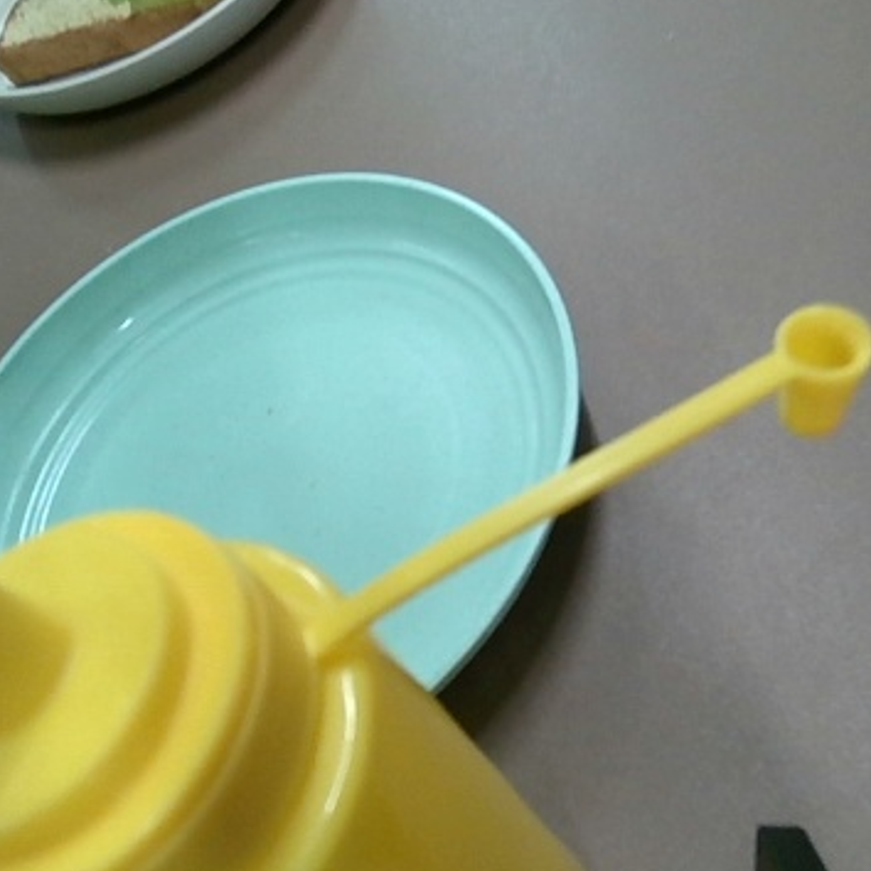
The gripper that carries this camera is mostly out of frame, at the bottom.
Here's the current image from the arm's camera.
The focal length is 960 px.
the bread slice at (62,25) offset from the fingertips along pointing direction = 10.7 in
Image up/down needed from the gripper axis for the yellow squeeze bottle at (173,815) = up
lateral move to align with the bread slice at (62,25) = left 7.7 in
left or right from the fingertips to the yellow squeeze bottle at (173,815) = left
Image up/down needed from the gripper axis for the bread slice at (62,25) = up
